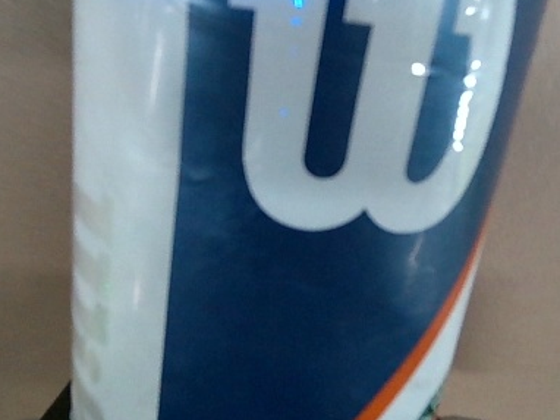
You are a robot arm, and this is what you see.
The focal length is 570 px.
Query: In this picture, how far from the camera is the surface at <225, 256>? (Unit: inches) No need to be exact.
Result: 3 inches or so.
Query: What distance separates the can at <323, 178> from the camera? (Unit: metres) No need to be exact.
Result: Looks like 0.08 metres.
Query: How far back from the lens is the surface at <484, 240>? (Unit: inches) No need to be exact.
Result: About 6 inches from the camera.
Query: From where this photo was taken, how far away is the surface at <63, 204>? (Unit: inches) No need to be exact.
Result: Roughly 6 inches.
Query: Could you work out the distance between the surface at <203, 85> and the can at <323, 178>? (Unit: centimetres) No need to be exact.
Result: Estimated: 2 centimetres.
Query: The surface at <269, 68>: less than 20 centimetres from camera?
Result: Yes.
